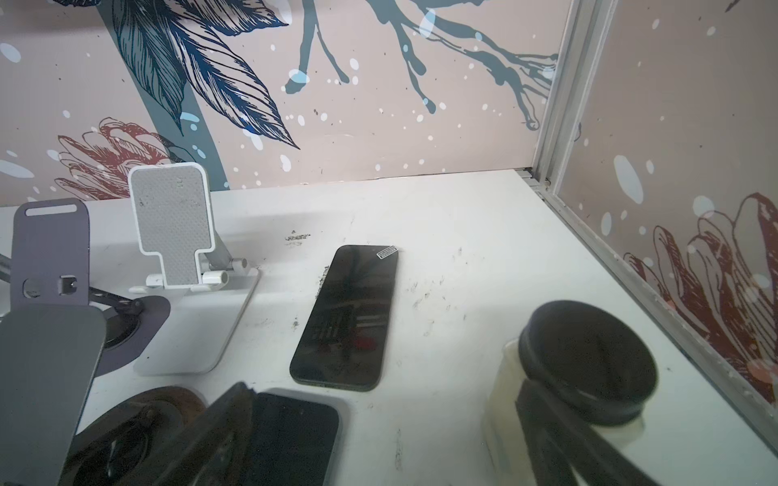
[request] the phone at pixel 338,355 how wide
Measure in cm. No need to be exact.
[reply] 7 centimetres
